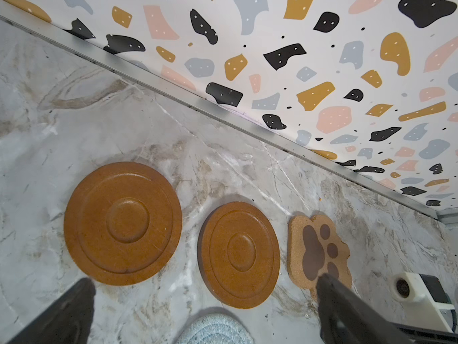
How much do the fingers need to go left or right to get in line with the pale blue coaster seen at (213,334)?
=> 1.1 centimeters to the right
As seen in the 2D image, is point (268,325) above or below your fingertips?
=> below
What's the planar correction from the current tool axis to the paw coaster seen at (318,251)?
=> 16.5 centimeters to the right, then 16.2 centimeters down
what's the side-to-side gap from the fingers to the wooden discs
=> 7.7 centimeters to the left
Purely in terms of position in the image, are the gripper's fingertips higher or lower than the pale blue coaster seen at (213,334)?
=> higher
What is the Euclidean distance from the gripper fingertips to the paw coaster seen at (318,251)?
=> about 28.8 centimeters
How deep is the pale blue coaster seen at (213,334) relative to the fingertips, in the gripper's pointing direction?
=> about 6.9 centimeters
